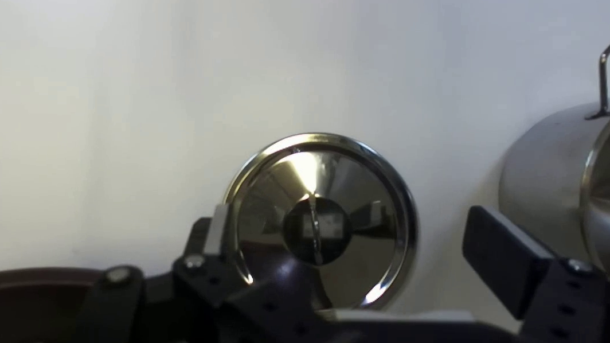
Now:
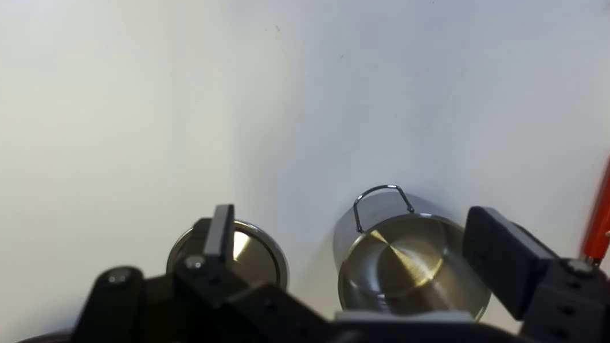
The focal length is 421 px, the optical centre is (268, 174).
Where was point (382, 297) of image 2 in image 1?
hidden
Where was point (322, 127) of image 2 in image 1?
[489, 8]
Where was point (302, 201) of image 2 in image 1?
[449, 121]
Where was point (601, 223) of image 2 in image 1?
out of view
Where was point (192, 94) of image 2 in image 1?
out of view
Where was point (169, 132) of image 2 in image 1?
[260, 4]
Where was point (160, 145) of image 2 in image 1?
[243, 23]
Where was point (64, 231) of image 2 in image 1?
[77, 146]
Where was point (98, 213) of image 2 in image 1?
[134, 120]
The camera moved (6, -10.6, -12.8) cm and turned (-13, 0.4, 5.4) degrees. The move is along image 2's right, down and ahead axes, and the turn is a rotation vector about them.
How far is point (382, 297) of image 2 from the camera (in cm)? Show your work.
Match in image 1: hidden, so can't triangulate
Depth ≈ 31.9 cm
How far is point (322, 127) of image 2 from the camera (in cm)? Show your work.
Match in image 1: (489, 8)
Lens distortion: small
Corrected for the turn = (489, 8) rotated by (13, -0.4, -5.4) degrees = (491, -139)
Disparity in y = -139 − 127 = -266 px
Pixels from centre = -139 − 174 = -313 px
Depth = (focal length × move down − pixels from centre × move ahead) ÷ disparity = (421 × (-10.6) − (-313) × (-12.8)) ÷ (-266) = (-4462.6 − 4006.4) ÷ (-266) = -8469 ÷ (-266) = 31.8 cm
